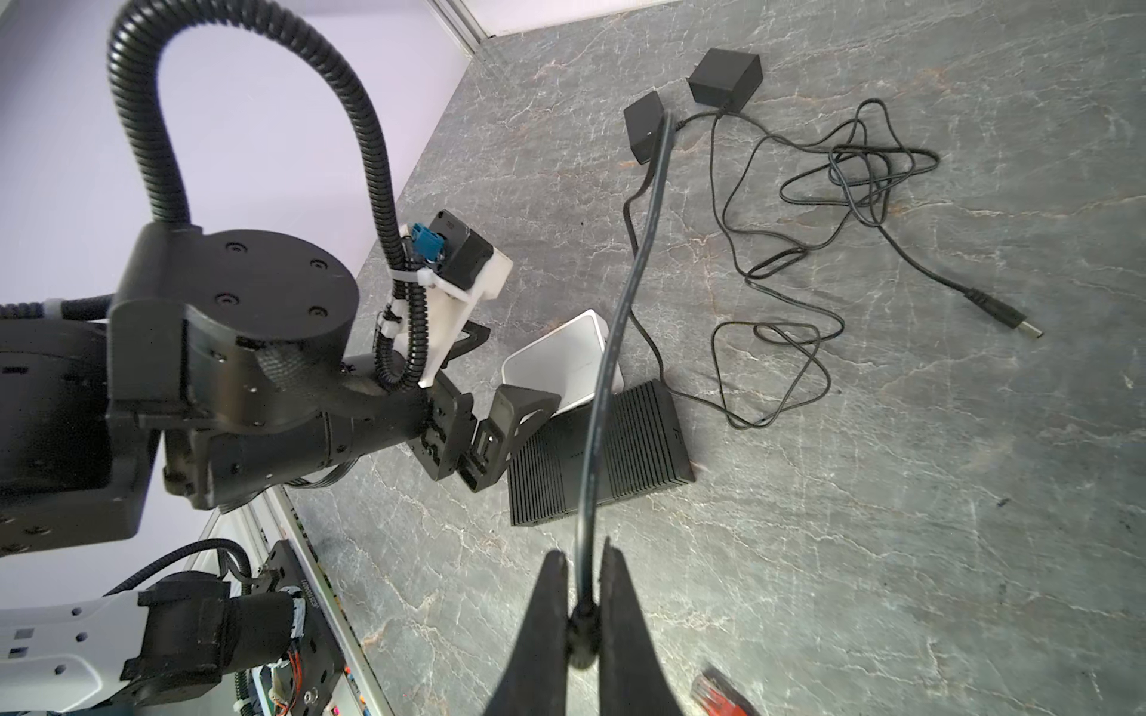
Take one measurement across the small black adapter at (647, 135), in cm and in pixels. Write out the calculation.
Actual size ≈ 5.6 cm
Edges: (641, 97), (651, 158)
Size in the image = √((651 − 641)² + (158 − 97)²) = 62 px
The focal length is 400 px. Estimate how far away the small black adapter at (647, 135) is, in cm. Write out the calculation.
Depth = focal length × actual size / size in the image = 400 × 5.6 / 62 = 36.1 cm
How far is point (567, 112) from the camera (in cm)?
47.9
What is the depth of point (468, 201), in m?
0.53
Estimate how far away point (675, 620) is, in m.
0.25
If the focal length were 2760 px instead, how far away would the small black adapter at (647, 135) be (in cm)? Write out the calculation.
Depth = focal length × actual size / size in the image = 2760 × 5.6 / 62 = 249.3 cm
